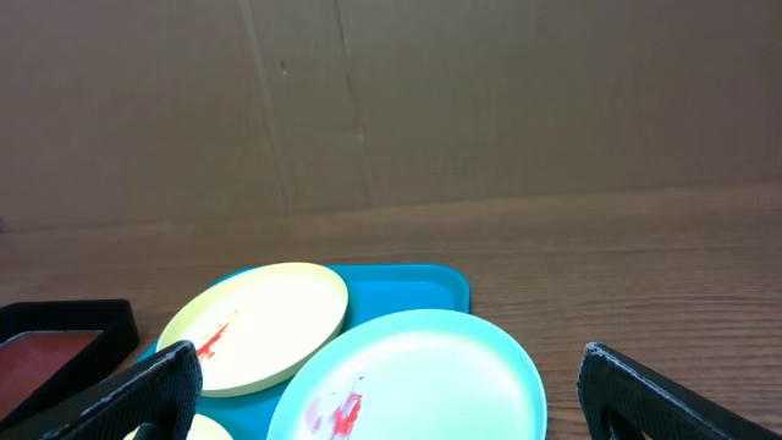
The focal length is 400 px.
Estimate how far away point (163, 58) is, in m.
0.614
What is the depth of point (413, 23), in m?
0.532
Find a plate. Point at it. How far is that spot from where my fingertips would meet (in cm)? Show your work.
Where the fingertips would meet: at (386, 364), depth ≈ 9.5 cm
Plate: at (428, 377), depth ≈ 30.4 cm
Forward = object depth - fingertip depth = 30.4 - 9.5 = 20.9 cm
Right of the fingertips ≈ 3.2 cm
Down from the fingertips ≈ 8.7 cm
Total distance = √(forward² + right² + down²) = √(20.9² + 3.2² + 8.7²) = 22.9 cm
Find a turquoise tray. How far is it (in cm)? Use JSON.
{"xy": [389, 287], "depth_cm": 42.9}
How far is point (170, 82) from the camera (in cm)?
62.9
